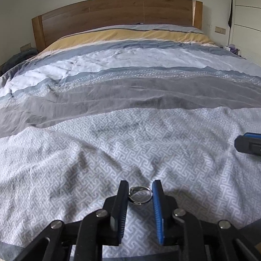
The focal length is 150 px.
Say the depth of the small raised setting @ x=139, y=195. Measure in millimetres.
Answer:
approx. 118 millimetres
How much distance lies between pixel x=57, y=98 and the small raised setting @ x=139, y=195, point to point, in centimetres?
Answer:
approx. 27.0 centimetres
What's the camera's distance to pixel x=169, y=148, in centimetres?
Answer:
approx. 16.4 centimetres
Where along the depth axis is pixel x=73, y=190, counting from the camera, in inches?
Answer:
approx. 5.0 inches
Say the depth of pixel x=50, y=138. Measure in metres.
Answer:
approx. 0.184 metres
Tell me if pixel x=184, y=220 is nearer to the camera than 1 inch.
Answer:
no
